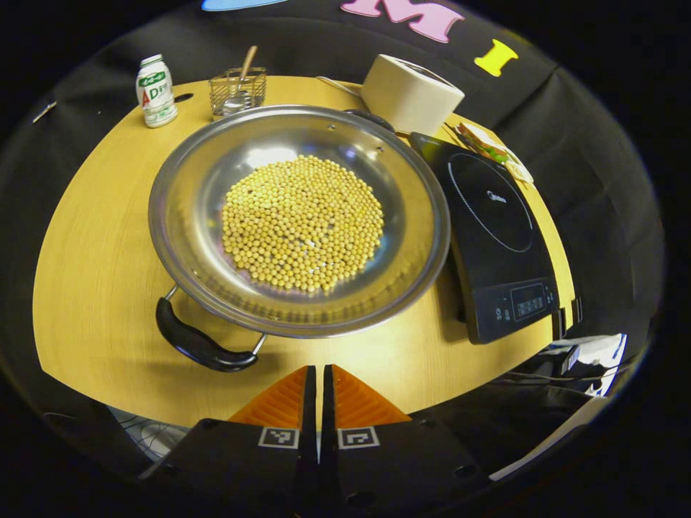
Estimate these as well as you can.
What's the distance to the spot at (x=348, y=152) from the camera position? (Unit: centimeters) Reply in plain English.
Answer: Measured from the camera, the spot at (x=348, y=152) is 25.4 cm away.
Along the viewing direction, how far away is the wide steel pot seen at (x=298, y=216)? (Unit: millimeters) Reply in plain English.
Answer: The z-distance from the camera to the wide steel pot seen at (x=298, y=216) is 226 mm.
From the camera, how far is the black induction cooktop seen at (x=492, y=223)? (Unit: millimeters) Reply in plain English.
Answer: The camera is separated from the black induction cooktop seen at (x=492, y=223) by 272 mm.
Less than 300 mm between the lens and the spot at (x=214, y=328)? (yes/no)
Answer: yes
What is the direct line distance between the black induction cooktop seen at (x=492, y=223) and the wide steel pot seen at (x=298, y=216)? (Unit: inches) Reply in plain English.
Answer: The vector from the black induction cooktop seen at (x=492, y=223) to the wide steel pot seen at (x=298, y=216) has a length of 10.2 in.
